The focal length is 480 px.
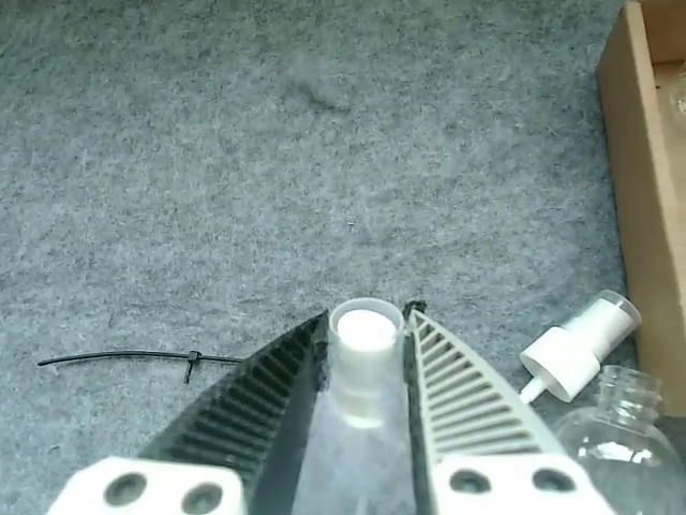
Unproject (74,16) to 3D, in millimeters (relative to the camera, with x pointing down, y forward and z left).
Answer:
(-141, 283, 157)

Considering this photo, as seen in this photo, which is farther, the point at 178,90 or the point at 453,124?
the point at 178,90

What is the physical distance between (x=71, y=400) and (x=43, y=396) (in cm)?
1.5

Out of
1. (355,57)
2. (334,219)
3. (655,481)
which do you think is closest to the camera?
(655,481)

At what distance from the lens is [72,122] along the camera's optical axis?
26.3 cm

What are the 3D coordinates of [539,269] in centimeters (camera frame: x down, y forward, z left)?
(0.5, 20.1, -8.2)

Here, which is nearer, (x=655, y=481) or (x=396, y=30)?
(x=655, y=481)

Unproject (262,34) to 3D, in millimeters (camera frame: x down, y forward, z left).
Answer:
(-117, 257, 43)

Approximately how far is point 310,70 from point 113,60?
11.5 cm

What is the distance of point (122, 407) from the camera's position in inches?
8.49

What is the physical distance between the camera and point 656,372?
0.17m

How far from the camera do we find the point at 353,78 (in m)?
0.24

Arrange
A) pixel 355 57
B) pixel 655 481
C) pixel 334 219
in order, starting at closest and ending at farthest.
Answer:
pixel 655 481 < pixel 334 219 < pixel 355 57

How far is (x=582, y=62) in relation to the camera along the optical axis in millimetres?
222

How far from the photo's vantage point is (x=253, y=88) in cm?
24.9

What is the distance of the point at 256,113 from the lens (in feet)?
0.80

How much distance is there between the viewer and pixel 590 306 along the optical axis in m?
0.18

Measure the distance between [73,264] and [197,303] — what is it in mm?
70

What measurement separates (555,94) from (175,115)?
7.36 inches

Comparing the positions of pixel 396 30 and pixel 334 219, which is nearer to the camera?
pixel 334 219

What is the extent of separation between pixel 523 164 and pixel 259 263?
0.13 m

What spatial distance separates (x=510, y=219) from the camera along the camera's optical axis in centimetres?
20.9

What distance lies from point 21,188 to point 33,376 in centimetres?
10.0
